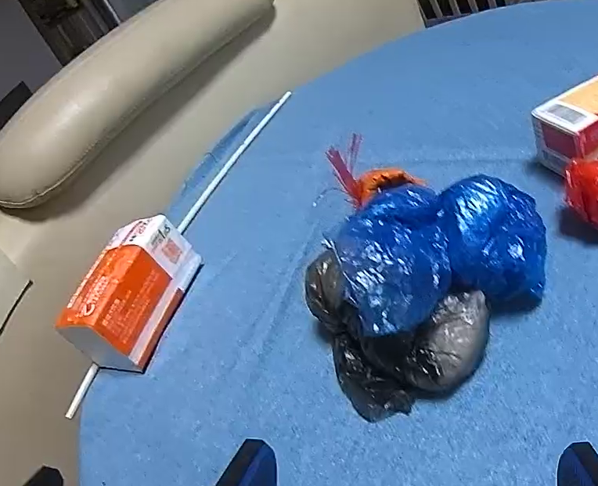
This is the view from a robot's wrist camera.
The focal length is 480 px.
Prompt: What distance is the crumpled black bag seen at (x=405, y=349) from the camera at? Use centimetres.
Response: 23.3

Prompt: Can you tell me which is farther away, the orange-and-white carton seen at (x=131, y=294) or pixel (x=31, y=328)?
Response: pixel (x=31, y=328)

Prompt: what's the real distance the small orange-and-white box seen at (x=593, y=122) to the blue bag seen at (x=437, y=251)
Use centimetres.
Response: 15.0

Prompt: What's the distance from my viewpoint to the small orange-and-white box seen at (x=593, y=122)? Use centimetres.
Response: 26.2

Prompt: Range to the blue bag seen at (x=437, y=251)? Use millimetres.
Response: 229

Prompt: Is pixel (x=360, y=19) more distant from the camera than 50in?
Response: Nope.

